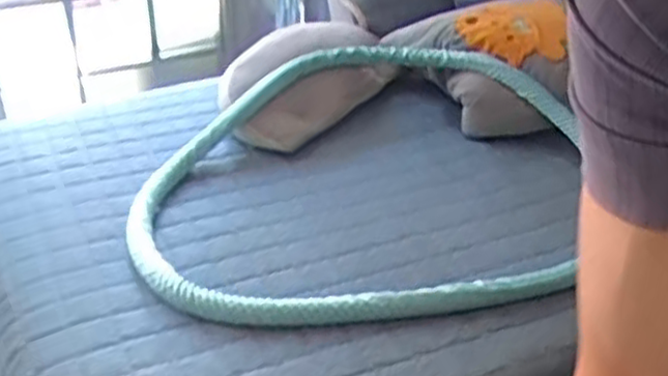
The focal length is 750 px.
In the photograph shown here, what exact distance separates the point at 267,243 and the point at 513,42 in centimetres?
55.3

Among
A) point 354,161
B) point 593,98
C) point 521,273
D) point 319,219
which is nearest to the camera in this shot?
point 593,98

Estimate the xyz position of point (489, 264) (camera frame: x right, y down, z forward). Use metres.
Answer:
(0.201, 0.099, 0.976)

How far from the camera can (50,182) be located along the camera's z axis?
103.4cm

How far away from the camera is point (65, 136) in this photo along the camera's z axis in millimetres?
1068

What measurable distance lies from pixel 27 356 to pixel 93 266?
13.9 centimetres

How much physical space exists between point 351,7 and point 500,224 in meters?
0.537

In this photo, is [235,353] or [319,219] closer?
[235,353]

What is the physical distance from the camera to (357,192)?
1.088 m

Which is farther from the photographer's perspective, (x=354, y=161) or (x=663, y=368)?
(x=354, y=161)

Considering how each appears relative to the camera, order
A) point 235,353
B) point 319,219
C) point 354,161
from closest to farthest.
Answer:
point 235,353, point 319,219, point 354,161

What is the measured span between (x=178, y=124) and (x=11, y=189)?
0.872 feet

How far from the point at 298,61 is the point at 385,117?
178 mm

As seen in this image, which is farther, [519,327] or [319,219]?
[319,219]

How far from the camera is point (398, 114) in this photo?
1275 mm

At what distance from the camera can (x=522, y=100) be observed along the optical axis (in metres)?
1.224

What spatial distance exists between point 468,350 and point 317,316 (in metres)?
0.175

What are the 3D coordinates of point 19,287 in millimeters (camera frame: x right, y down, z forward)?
(-384, 121, 914)

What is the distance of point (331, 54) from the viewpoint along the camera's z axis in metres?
1.245

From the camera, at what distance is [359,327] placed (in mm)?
870

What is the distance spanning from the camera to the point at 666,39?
0.255 m

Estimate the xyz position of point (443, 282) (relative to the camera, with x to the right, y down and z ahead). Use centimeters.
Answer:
(13.5, 11.6, 92.8)

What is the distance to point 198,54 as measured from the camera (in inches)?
69.07
